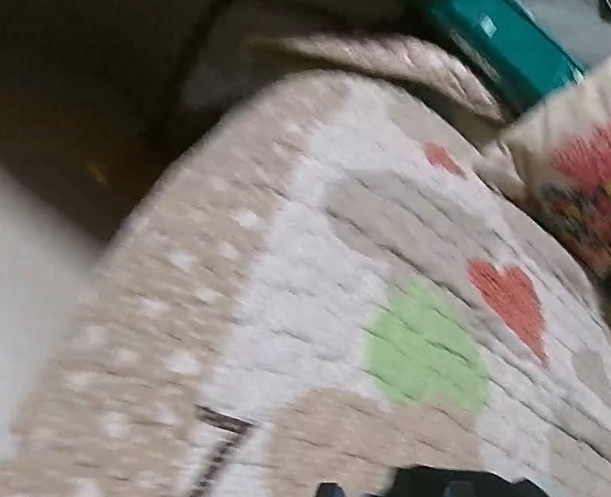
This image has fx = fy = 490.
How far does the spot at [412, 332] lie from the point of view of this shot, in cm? Relative to the camera, the spot at [412, 332] sits at a depth of 27 centimetres.
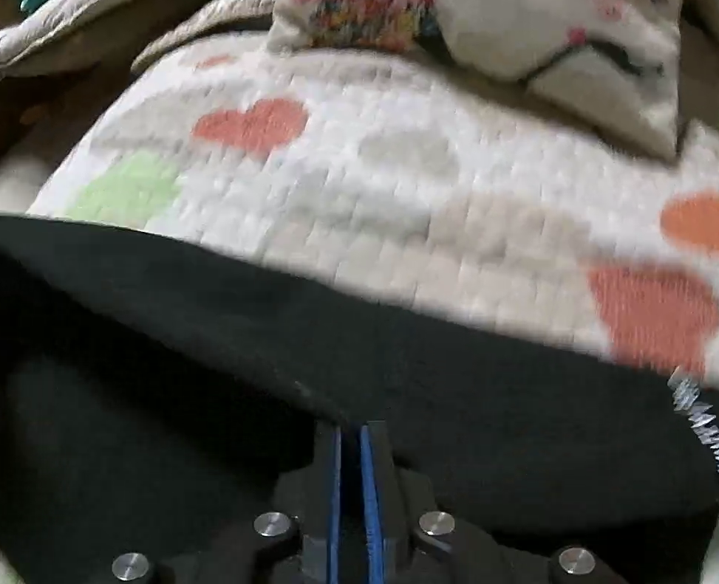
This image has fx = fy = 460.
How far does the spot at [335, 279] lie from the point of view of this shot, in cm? Relative to the camera, the spot at [335, 279] sits at a depth of 26 centimetres.
